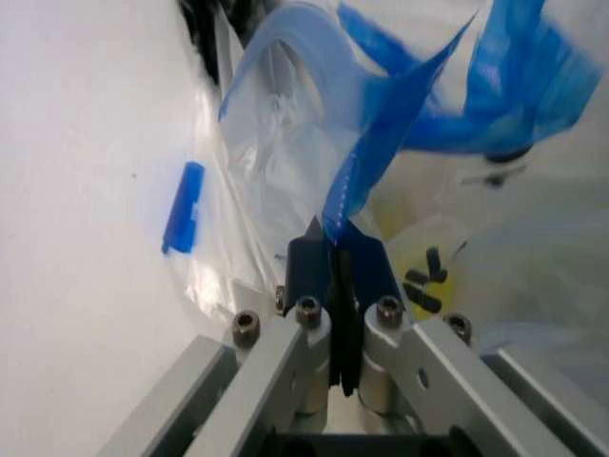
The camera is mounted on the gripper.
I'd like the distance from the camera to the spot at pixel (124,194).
25.4 cm.
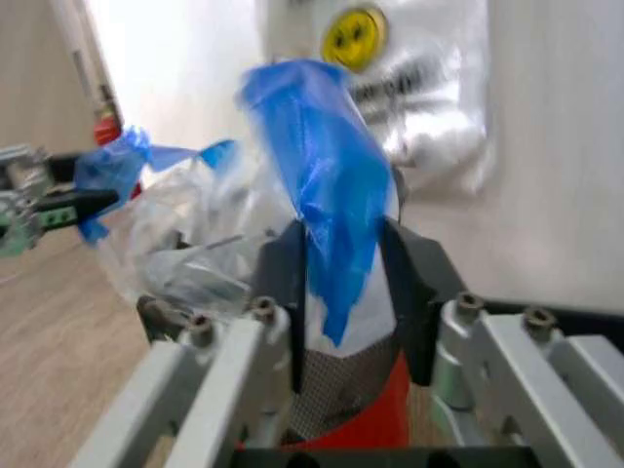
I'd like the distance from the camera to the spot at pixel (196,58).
66.1 cm.
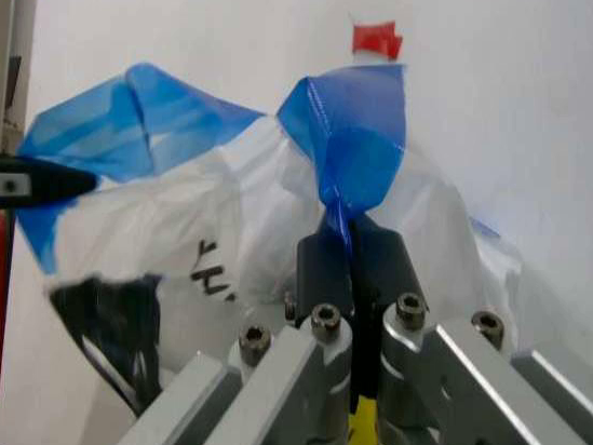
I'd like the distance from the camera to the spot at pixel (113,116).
21.8 cm.
